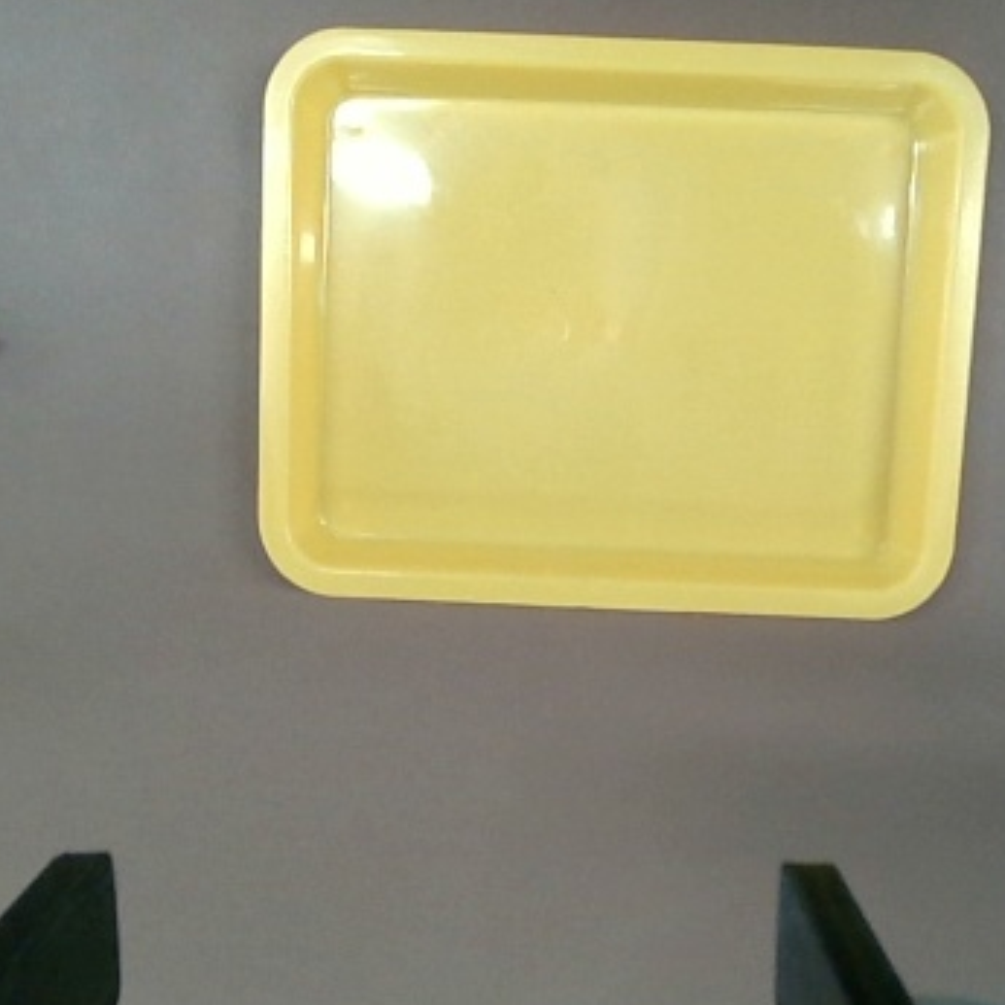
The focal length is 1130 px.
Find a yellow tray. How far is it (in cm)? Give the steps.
Pixel: (619, 324)
Opposite edges: (263, 308), (967, 338)
Size in the image = sqrt((967 - 263)^2 + (338 - 308)^2) = 705 px
Actual size ≈ 33.7 cm
Distance from the camera = focal length * actual size / size in the image = 1130 * 33.7 / 705 = 54.0 cm
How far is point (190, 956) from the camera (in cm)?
59.8
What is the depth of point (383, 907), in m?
0.593
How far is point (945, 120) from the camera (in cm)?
52.9
